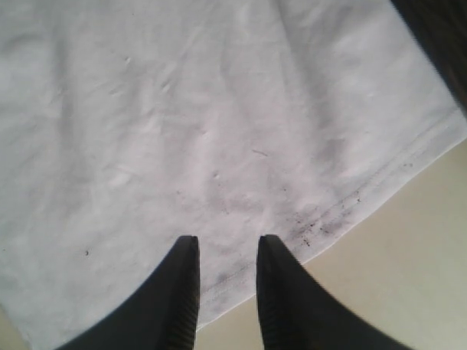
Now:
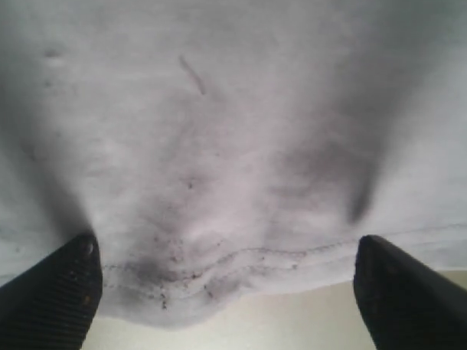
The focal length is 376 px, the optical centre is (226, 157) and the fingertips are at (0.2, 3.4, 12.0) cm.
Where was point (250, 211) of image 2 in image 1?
[320, 188]
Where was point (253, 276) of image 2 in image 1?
[346, 217]
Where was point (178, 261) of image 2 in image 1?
[301, 222]
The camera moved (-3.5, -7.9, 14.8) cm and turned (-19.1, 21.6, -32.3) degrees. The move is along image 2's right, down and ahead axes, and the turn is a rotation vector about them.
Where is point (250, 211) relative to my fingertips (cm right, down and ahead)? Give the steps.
Same point in image 1: (320, 188)
Lens distortion: small
Without the rotation = (320, 188) rotated by (19.1, -21.6, 32.3) degrees = (187, 73)
Parallax in y = 73 - 211 = -138 px
Pixels from centre = 73 - 157 = -84 px
Depth = (focal length · move down - pixels from centre · move ahead) / parallax = (376 · (-7.9) - (-84) · 14.8) / (-138) = (-2970.4 - (-1243.2)) / (-138) = -1727.2 / (-138) = 12.5 cm
Right of the camera = (x - centre x) · depth / focal length = (250 - 226) · 12.5 / 376 = 0.8 cm
Down from the camera = (y - centre y) · depth / focal length = (211 - 157) · 12.5 / 376 = 1.8 cm
From the fingertips = (right, down, depth) - fingertips = (0.8, 1.8, 12.5) - (0.2, 3.4, 12.0) = (0.6, -1.6, 0.5) cm
Between the fingers? maybe
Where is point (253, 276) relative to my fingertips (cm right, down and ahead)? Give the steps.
Same point in image 1: (346, 217)
Lens distortion: small
Without the rotation = (346, 217) rotated by (19.1, -21.6, 32.3) degrees = (192, 109)
Parallax in y = 109 - 276 = -167 px
Pixels from centre = 109 - 157 = -48 px
Depth = (focal length · move down - pixels from centre · move ahead) / parallax = (376 · (-7.9) - (-48) · 14.8) / (-167) = (-2970.4 - (-710.4)) / (-167) = -2260 / (-167) = 13.5 cm
Right of the camera = (x - centre x) · depth / focal length = (253 - 226) · 13.5 / 376 = 1.0 cm
Down from the camera = (y - centre y) · depth / focal length = (276 - 157) · 13.5 / 376 = 4.3 cm
From the fingertips = (right, down, depth) - fingertips = (1.0, 4.3, 13.5) - (0.2, 3.4, 12.0) = (0.8, 0.9, 1.5) cm
Between the fingers? maybe
